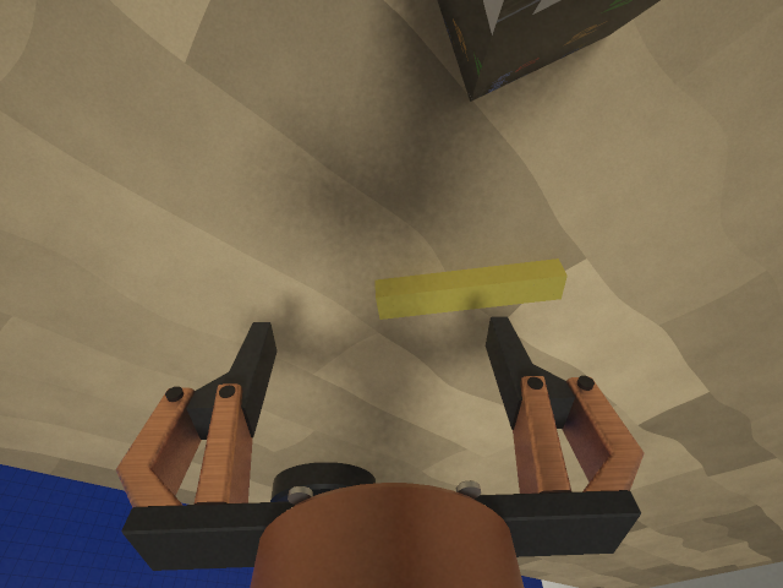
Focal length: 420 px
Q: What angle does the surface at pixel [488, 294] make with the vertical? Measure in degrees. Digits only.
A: 90
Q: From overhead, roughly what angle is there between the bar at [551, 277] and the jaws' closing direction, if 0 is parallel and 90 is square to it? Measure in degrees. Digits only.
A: 6
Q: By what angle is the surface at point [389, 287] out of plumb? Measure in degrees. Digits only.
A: 0
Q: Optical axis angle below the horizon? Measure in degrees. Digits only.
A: 45
